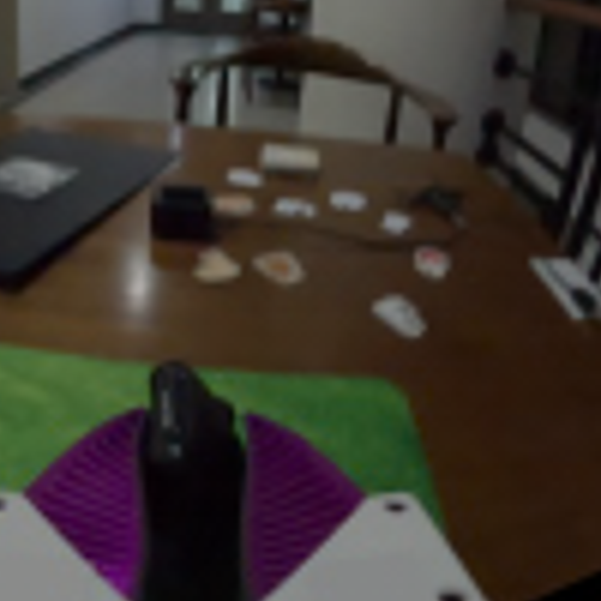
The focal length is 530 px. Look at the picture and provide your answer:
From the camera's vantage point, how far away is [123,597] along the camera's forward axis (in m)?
0.075

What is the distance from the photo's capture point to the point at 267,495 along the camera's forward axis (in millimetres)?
116

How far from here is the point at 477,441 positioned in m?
0.286

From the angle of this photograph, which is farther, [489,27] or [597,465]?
[489,27]

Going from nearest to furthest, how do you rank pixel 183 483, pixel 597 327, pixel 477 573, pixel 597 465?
pixel 183 483
pixel 477 573
pixel 597 465
pixel 597 327

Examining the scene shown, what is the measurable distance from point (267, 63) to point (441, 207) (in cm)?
88.2

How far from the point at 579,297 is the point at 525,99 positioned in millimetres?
1405

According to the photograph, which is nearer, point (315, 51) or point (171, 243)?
point (171, 243)

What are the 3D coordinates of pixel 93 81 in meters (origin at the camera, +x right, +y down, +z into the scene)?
(-1.570, -1.687, 3.585)

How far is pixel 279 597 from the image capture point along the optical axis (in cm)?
8.1

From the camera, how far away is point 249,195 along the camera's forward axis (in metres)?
0.515

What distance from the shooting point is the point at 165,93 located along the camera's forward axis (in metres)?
3.506

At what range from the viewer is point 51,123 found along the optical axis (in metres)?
0.631

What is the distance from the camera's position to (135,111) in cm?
302.7

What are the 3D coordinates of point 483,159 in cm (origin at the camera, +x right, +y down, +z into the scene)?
(59.2, -41.6, 154.7)

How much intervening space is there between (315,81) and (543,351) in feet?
5.318

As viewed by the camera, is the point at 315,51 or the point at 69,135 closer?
the point at 69,135

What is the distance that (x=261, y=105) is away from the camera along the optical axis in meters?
3.697

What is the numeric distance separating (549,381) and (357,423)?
0.156m

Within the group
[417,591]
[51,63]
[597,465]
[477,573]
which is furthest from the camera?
[51,63]

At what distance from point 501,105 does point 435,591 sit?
65.21 inches

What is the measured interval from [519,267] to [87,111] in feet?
10.249

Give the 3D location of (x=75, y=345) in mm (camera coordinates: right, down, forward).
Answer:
(-133, 30, 296)
